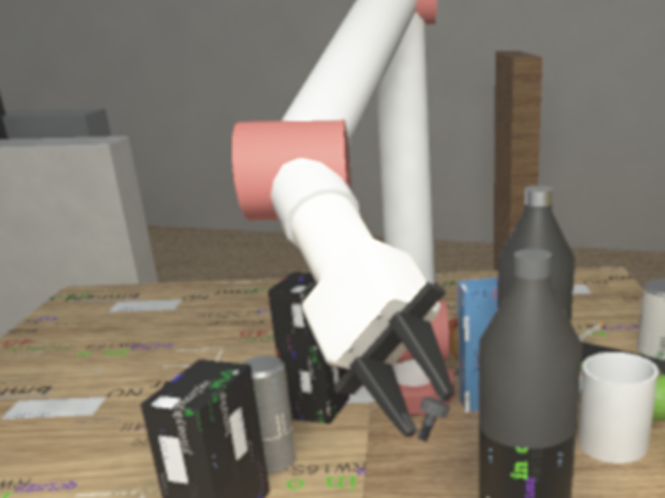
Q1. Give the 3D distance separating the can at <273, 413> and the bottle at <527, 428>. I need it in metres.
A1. Around 0.340 m.

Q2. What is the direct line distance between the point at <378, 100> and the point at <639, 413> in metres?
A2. They're about 0.492 m apart.

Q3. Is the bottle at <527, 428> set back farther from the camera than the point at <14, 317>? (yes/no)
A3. no

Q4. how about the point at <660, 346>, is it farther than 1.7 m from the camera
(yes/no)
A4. no

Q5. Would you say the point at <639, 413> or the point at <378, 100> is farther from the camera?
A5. The point at <378, 100> is farther.

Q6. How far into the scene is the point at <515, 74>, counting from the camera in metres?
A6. Looks like 2.504 m.

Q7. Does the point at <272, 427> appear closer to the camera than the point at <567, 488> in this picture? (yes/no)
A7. no

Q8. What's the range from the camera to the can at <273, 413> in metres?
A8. It's 0.812 m away.

